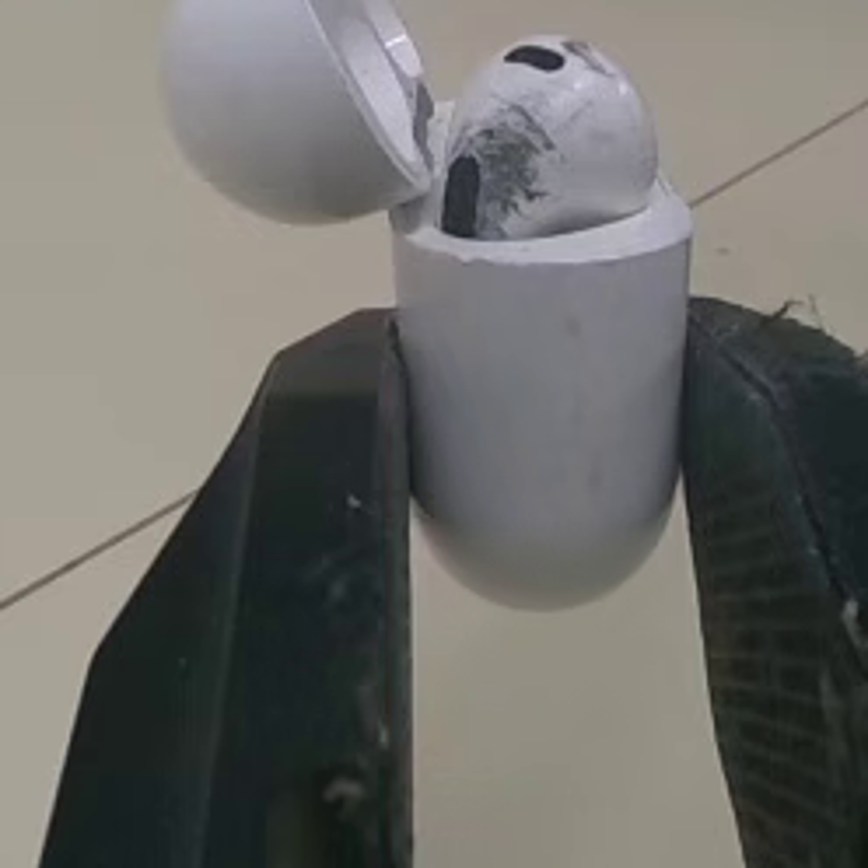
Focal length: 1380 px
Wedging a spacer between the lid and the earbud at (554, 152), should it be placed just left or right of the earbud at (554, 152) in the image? left
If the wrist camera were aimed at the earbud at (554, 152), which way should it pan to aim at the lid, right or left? left
